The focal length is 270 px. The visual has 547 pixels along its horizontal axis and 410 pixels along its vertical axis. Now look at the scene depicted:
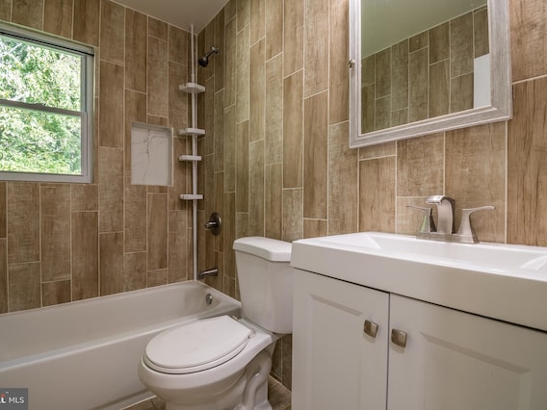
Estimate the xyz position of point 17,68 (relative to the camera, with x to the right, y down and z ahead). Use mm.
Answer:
(-1717, -915, 1774)

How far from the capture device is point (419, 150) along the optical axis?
3.35 feet

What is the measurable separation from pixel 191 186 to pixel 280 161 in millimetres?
1142

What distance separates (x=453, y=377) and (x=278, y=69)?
1571 mm

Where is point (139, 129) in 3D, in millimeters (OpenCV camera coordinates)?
(-1100, -618, 2178)

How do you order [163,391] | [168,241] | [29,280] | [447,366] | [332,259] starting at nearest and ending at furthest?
[447,366] → [332,259] → [163,391] → [29,280] → [168,241]

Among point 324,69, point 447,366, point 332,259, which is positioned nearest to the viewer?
point 447,366

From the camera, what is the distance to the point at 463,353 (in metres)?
0.55

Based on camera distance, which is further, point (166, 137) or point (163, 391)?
point (166, 137)

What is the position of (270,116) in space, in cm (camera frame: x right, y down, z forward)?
(-2, -54, 164)

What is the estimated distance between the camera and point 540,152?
0.77 metres

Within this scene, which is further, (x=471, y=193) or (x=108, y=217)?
(x=108, y=217)

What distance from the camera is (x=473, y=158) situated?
35.0 inches

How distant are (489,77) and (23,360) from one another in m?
2.14

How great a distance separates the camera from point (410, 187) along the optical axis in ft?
3.41

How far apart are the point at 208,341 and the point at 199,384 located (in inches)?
7.3

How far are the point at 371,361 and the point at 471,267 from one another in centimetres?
35

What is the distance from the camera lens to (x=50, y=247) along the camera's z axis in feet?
5.85

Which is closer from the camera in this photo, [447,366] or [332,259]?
[447,366]

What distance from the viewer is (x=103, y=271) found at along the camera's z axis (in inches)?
77.4

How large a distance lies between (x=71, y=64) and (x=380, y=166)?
2.28 meters

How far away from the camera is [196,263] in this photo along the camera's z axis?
2389mm

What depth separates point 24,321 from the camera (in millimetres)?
1658
